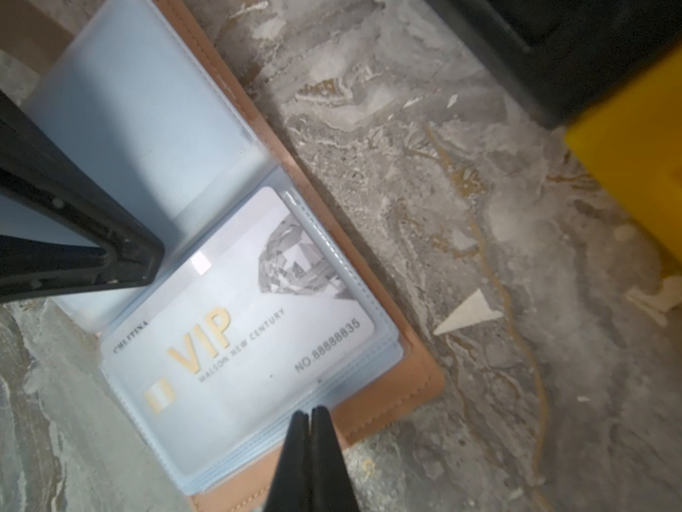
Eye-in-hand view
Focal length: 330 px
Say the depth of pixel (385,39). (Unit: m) 0.104 m
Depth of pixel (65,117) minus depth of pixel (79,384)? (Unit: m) -0.035 m
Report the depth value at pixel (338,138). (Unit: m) 0.109 m
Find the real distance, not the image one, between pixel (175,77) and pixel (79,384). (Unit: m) 0.127 m
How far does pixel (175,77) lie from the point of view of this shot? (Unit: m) 0.095 m
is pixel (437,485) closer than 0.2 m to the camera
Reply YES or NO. YES
